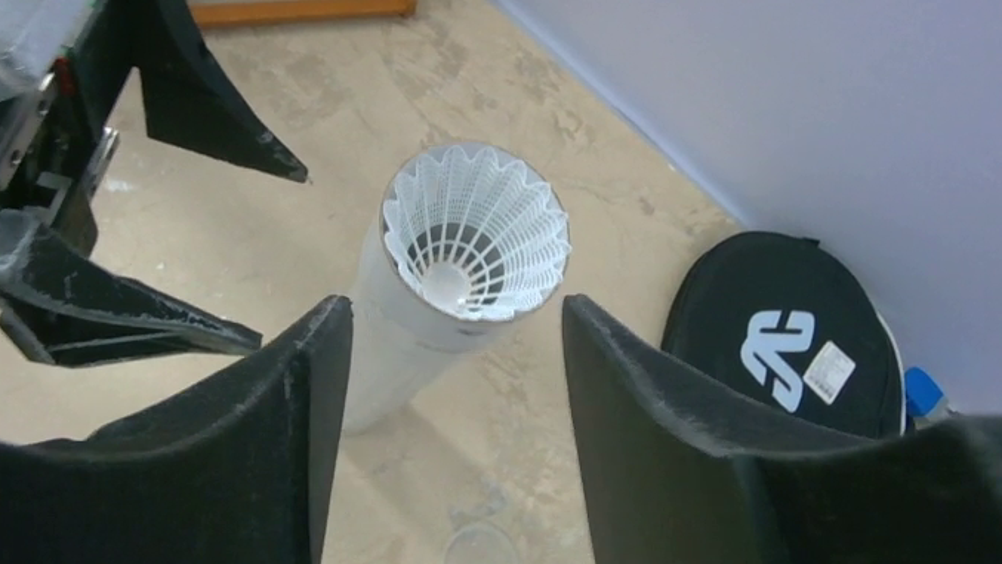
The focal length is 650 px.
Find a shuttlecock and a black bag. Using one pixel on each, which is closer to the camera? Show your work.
Shuttlecock: pixel (466, 242), depth ≈ 24.0 cm
Black bag: pixel (776, 327), depth ≈ 65.0 cm
Compare the depths: 24.0 < 65.0
Closer: shuttlecock
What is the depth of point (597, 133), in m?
0.735
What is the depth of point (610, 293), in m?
0.663
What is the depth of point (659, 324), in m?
0.663
